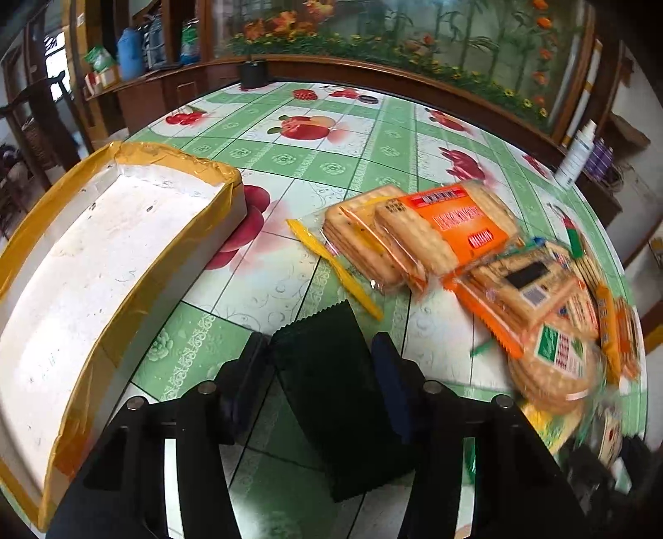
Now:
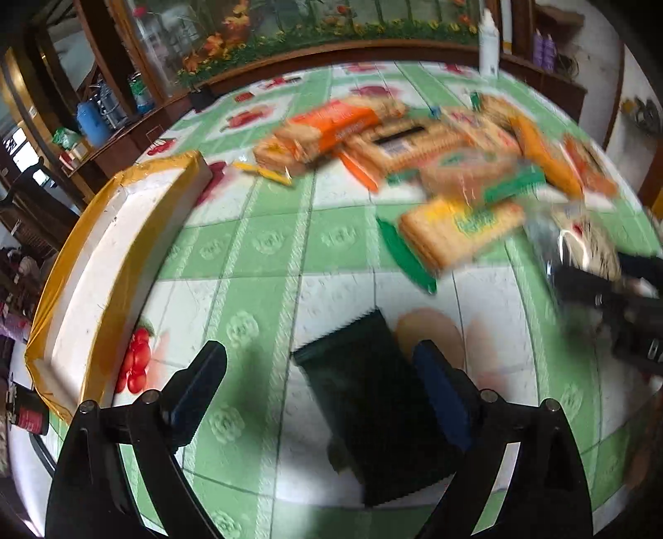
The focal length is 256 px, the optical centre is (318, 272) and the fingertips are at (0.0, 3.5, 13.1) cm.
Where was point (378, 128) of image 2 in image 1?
[500, 255]
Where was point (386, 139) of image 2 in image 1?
[516, 275]
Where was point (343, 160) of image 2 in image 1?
[459, 294]
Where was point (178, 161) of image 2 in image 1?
[201, 168]
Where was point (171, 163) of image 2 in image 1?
[189, 164]
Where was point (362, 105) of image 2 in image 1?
[497, 220]
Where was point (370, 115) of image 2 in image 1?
[505, 240]
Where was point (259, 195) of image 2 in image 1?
[320, 305]
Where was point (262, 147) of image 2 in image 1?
[342, 217]
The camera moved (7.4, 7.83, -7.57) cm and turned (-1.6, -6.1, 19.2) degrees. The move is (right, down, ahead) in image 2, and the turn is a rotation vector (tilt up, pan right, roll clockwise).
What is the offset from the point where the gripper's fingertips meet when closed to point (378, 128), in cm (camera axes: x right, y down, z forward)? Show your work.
In image 1: (500, 255)
Lens distortion: too large to triangulate
Depth by eye: about 20.4 cm
Right of the camera: about 5.4 cm
Down from the camera: about -13.2 cm
Offset = (right, down, depth) - fingertips = (5.4, -13.2, 20.4) - (0.0, 3.5, 13.1) = (5.4, -16.7, 7.3) cm
Between the fingers? no
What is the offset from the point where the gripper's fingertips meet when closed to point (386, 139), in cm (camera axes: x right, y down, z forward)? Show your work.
In image 1: (516, 275)
Lens distortion: too large to triangulate
Depth by eye: about 19.2 cm
Right of the camera: about 5.8 cm
Down from the camera: about -11.4 cm
Offset = (right, down, depth) - fingertips = (5.8, -11.4, 19.2) - (0.0, 3.5, 13.1) = (5.8, -14.9, 6.1) cm
Between the fingers? no
